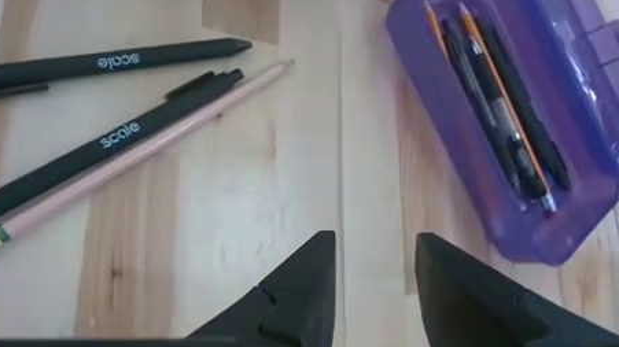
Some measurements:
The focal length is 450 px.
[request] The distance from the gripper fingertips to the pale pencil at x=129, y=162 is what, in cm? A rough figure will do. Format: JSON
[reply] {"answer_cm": 15}
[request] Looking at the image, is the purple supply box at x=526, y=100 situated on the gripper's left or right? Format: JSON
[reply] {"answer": "right"}
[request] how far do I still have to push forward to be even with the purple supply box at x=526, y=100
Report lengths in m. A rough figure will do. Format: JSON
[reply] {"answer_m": 0.27}
